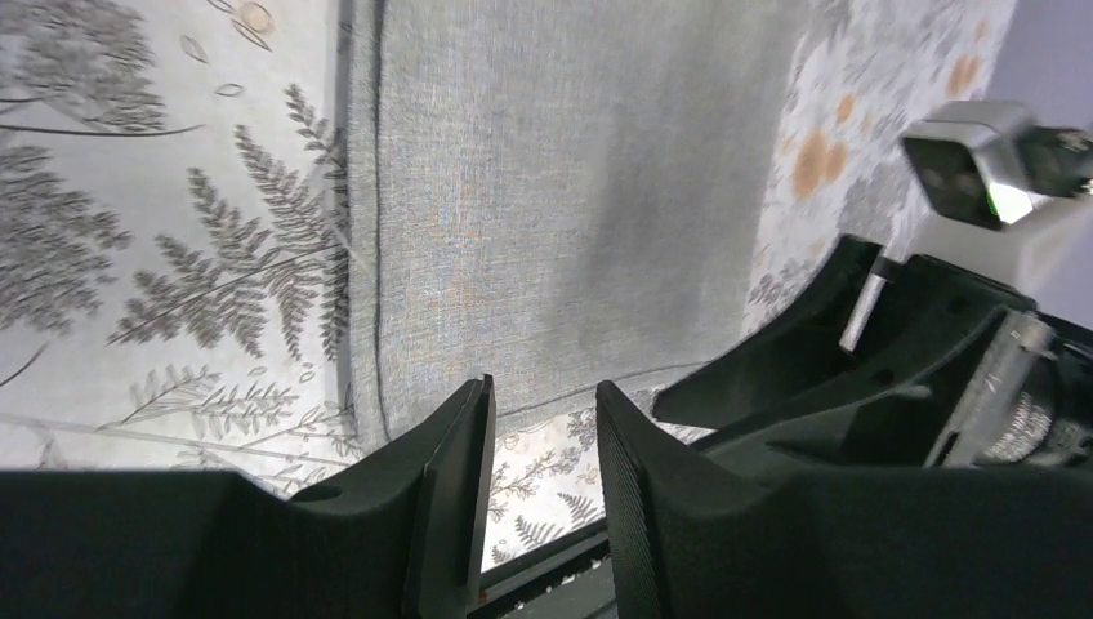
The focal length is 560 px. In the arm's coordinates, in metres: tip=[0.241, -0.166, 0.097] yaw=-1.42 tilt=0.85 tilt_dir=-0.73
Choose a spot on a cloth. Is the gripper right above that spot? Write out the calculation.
Cloth: at (628, 161)
Where the gripper would land: (394, 302)
Error right in the picture ≈ 0.126 m
Error up in the picture ≈ 0.044 m
Picture right, in the arm's axes = (cos(yaw), sin(yaw)) = (cos(-1.42), sin(-1.42)) = (0.150, -0.989)
Picture up, in the arm's axes = (-sin(yaw), cos(yaw)) = (0.989, 0.150)
Move = error right × picture right + error up × picture up = 0.126 × (0.150, -0.989) + 0.044 × (0.989, 0.150) = (0.062, -0.118) m
Target = tip + move = (0.241, -0.166) + (0.062, -0.118) = (0.303, -0.284) m
Length of the move = √(0.062² + (-0.118)²) = 0.133 m
Lined up (within 0.02 m)? 0.133 ≥ 0.02, so no
